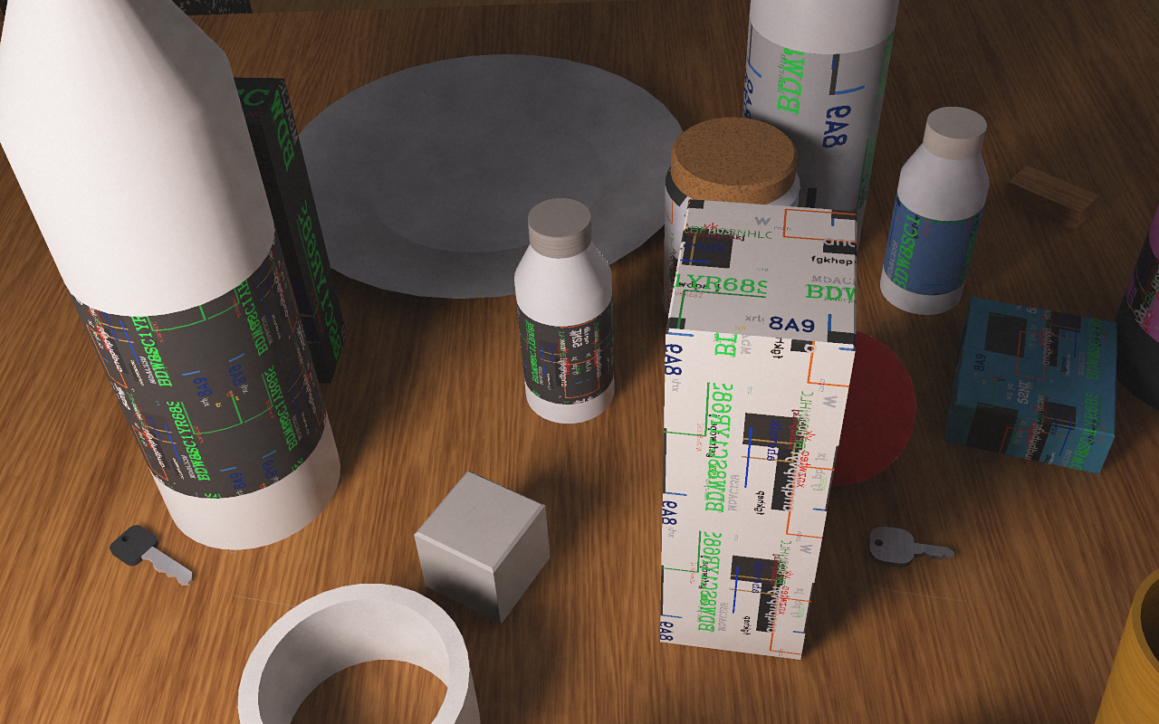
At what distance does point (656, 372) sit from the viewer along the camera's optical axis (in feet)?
2.140

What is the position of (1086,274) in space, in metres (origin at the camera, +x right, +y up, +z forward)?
(0.298, 0.051, 0.696)

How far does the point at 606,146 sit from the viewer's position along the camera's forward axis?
79.7 centimetres

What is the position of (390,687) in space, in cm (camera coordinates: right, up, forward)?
(-8.3, -14.3, 52.1)

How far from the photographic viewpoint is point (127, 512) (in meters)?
0.596

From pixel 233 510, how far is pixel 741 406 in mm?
267

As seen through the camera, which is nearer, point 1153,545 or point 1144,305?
point 1153,545

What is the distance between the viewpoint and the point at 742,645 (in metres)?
0.522

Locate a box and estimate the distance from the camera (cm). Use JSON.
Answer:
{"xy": [752, 419], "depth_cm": 41.8}

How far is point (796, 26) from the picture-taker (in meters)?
0.592

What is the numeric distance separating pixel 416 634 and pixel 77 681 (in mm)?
159

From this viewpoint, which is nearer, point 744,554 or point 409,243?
point 744,554

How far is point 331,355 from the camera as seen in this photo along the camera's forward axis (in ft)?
2.147

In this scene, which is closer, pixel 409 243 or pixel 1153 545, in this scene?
pixel 1153 545

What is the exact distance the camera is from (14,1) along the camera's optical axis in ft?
1.328

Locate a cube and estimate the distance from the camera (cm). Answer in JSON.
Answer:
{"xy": [483, 546], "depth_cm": 52.0}

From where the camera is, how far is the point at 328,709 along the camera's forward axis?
0.514 m

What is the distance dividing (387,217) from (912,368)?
1.106 feet

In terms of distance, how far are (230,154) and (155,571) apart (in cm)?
22.8
